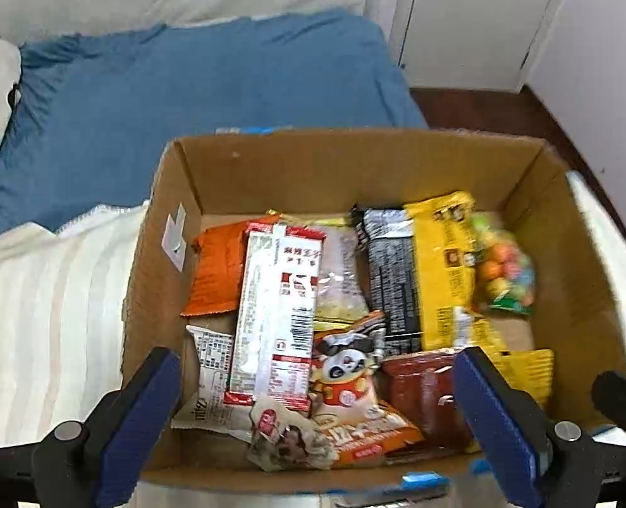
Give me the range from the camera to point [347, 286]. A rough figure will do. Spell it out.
two hundred ninety-five millimetres

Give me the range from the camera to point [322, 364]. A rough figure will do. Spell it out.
two hundred sixty-nine millimetres

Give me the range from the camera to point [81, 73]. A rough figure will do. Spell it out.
nine hundred ninety-one millimetres

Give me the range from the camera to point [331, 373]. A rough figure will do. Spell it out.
two hundred sixty-six millimetres

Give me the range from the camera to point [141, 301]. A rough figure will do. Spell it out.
two hundred thirty-one millimetres

